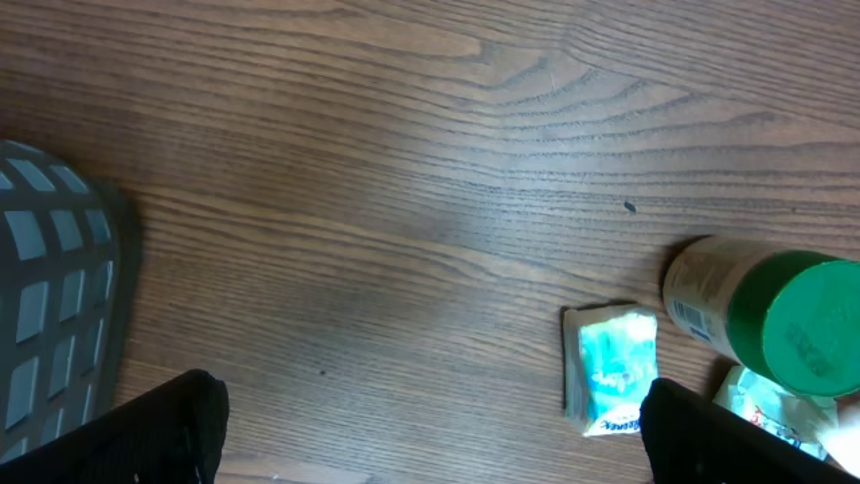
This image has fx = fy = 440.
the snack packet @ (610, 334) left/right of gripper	right
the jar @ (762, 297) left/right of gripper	right
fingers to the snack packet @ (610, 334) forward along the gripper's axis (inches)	5
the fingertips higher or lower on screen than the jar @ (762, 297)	lower
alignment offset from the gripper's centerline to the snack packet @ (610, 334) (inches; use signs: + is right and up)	[4, -3]
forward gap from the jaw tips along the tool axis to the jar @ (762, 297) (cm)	10
